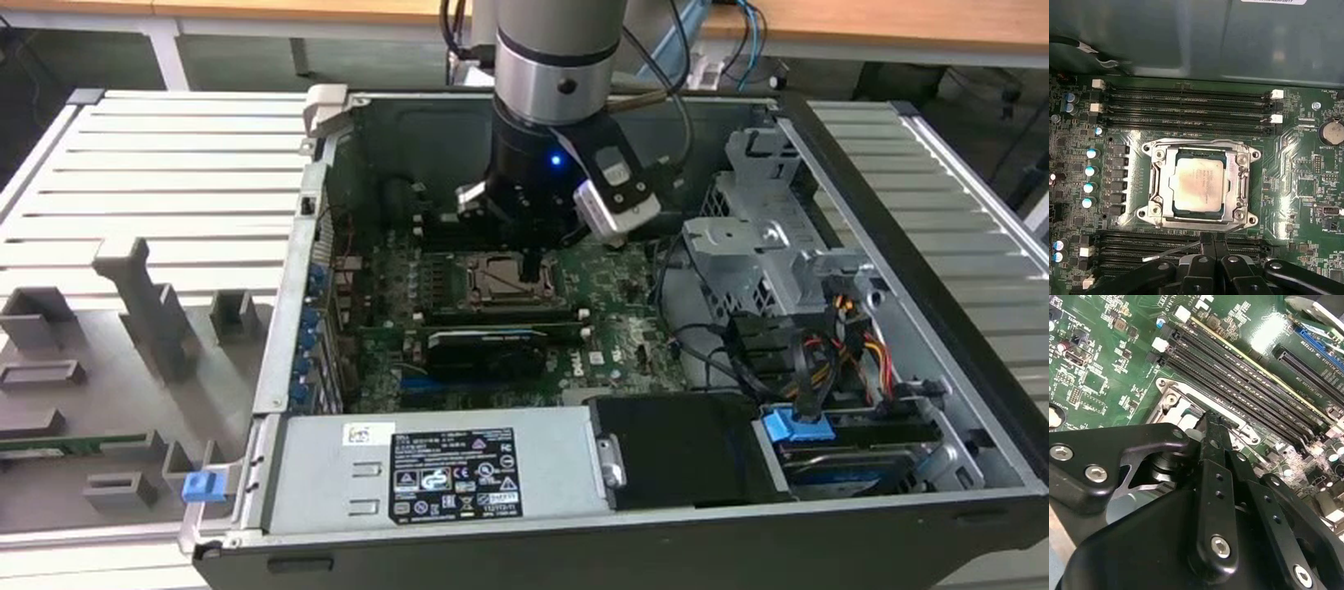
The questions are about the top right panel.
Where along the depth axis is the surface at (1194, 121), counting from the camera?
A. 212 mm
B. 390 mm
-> A. 212 mm
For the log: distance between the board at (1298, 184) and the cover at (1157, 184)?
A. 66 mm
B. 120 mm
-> B. 120 mm
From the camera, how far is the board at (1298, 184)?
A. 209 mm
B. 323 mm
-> A. 209 mm
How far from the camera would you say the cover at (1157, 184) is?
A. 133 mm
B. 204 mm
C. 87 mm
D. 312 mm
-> B. 204 mm
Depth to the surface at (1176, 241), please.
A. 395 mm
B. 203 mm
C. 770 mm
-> B. 203 mm
